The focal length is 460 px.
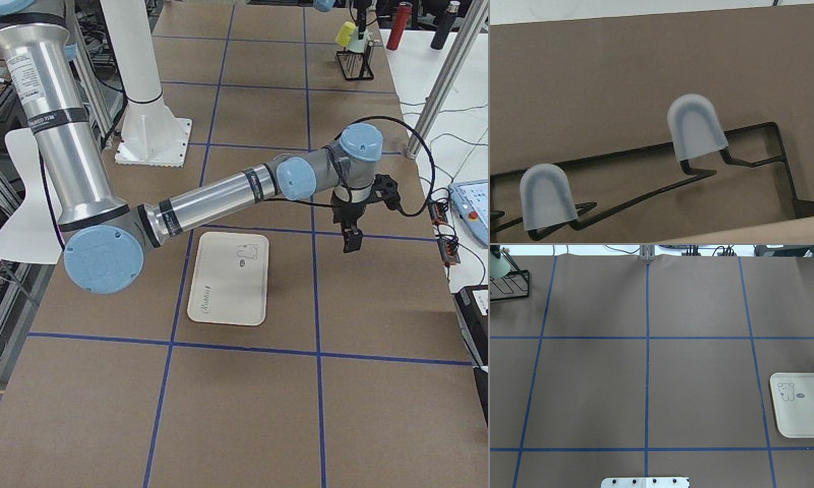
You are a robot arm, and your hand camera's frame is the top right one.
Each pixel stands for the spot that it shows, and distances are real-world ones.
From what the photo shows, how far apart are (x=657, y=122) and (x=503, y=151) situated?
12.0cm

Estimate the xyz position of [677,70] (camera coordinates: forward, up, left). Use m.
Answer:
(0.349, 0.038, -0.020)

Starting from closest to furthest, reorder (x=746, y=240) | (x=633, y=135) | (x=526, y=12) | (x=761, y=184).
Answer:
(x=746, y=240), (x=761, y=184), (x=633, y=135), (x=526, y=12)

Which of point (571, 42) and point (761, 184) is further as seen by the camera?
point (571, 42)

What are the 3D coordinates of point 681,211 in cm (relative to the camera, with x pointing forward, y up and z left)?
(33.2, -6.5, -2.1)

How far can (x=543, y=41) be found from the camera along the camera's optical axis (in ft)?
1.225

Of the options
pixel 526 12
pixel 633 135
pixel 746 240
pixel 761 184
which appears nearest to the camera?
pixel 746 240

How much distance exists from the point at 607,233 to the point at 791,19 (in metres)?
0.209

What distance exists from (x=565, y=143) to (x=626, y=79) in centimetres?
6.6

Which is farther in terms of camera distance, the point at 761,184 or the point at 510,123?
the point at 510,123

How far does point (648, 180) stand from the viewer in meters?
0.341

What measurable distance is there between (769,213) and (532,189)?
19.0cm

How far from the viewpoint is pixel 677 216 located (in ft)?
1.089

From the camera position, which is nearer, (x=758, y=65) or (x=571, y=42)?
(x=758, y=65)

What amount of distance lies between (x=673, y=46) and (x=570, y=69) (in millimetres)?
82

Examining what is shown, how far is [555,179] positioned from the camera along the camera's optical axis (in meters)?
0.186

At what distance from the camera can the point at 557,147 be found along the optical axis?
0.359 m

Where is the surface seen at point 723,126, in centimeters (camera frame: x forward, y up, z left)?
(33.6, -0.4, -5.3)

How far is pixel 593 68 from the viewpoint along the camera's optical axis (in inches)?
14.26

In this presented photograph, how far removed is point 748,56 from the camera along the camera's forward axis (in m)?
0.340

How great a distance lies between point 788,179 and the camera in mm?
319

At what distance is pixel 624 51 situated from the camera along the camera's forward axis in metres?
0.359

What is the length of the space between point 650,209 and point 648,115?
0.069 m
